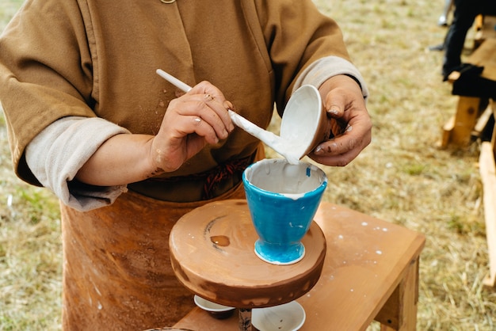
**The blue glazed cup width?
a. 7.7 cm
b. 1.6 cm
c. 3.5 cm
d. 17.0 cm**
a

**what is distance of the wooden pottery wheel head to the camera
a. 92.1 cm
b. 148.2 cm**
a

**Is it the wooden pottery wheel head or the blue glazed cup that's larger?
a. the wooden pottery wheel head
b. the blue glazed cup**
a

